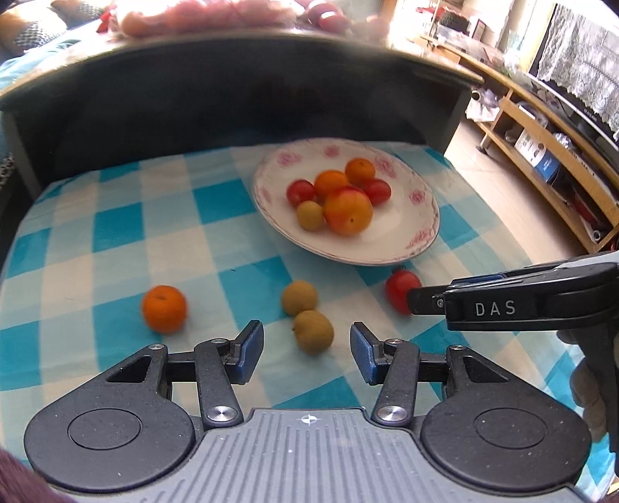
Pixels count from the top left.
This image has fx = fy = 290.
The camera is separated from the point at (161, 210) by 25 centimeters.
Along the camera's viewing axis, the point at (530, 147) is 88 centimeters out.
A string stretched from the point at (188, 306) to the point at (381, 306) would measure 15 centimeters.
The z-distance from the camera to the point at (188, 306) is 20 centimeters.
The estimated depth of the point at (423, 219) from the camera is 27 centimeters.
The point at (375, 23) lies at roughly 28 centimeters from the camera.
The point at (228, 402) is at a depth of 7 centimeters.
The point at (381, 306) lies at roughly 23 centimeters from the camera.
